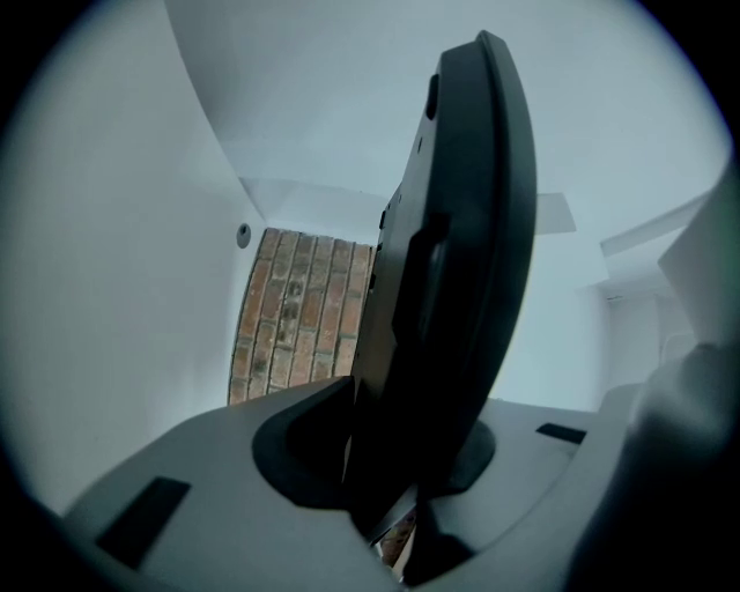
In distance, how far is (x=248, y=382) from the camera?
0.34 meters

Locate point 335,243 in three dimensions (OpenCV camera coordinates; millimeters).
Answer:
(-82, -132, 427)

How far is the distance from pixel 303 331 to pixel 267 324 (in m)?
0.09

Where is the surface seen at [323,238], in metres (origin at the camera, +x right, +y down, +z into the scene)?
(-0.115, -0.145, 0.424)

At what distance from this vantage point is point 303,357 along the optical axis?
1.226 ft

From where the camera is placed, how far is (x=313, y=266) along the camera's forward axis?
1.346 ft

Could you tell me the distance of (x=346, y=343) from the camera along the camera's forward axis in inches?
15.49

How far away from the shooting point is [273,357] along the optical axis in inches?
14.30

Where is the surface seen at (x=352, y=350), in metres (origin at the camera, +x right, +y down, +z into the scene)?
(-0.037, 0.128, 0.390)

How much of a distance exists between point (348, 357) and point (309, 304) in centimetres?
15.4

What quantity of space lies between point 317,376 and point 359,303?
0.20m

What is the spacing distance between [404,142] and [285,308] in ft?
1.34

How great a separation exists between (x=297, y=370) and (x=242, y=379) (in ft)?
0.48

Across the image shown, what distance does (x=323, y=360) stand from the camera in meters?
0.38

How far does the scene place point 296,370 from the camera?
0.37 metres

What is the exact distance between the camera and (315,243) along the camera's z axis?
1.376 feet

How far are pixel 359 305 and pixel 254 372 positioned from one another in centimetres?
29.9

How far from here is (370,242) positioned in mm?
440
